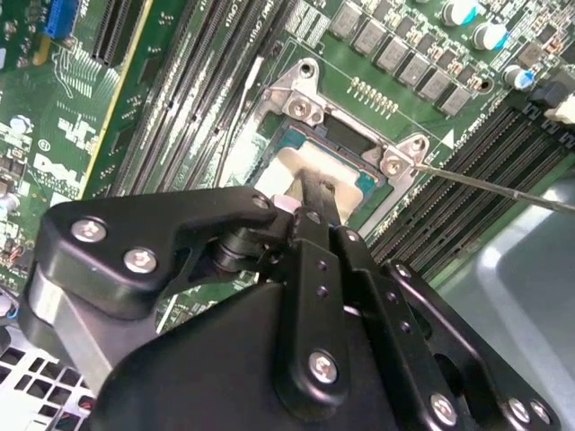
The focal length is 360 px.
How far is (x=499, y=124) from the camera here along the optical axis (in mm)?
143

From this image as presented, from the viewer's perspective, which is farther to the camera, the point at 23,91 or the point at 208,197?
the point at 23,91

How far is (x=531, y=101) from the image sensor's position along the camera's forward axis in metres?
0.130

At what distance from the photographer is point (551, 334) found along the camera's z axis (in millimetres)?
134

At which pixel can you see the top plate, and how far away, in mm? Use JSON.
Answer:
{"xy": [345, 177], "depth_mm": 156}

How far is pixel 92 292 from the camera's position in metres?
0.064

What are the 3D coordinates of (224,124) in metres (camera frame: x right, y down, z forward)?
(-0.026, -0.038, 0.150)

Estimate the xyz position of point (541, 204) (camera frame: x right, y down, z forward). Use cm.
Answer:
(7.3, -0.3, 10.1)

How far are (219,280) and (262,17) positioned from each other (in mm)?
95

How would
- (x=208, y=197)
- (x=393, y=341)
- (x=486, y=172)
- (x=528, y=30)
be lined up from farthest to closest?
(x=486, y=172)
(x=528, y=30)
(x=208, y=197)
(x=393, y=341)

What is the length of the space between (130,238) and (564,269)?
6.35 inches

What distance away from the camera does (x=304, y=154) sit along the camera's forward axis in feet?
0.494

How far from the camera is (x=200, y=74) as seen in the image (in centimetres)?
14.0

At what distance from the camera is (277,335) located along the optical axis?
72mm

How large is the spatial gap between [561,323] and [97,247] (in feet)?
0.518

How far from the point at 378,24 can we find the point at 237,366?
0.123 m

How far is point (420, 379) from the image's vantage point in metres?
0.071

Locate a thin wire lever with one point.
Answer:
(495,189)
